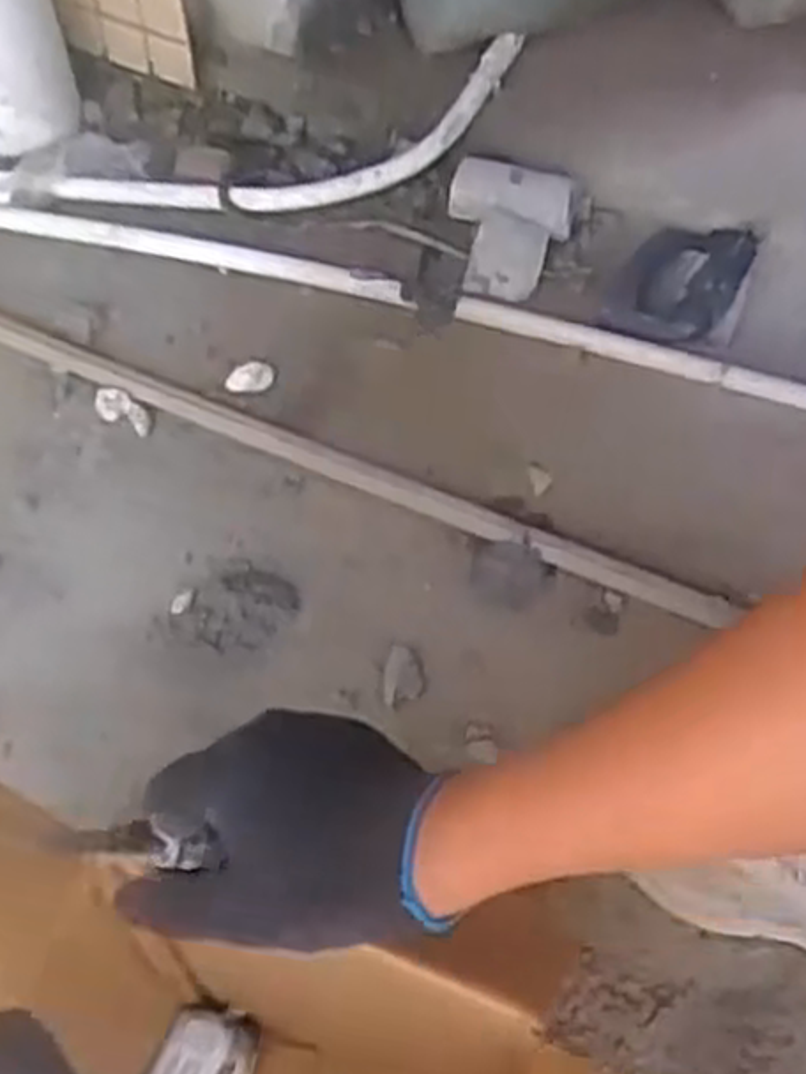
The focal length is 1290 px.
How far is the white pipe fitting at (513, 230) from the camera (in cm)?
110.0
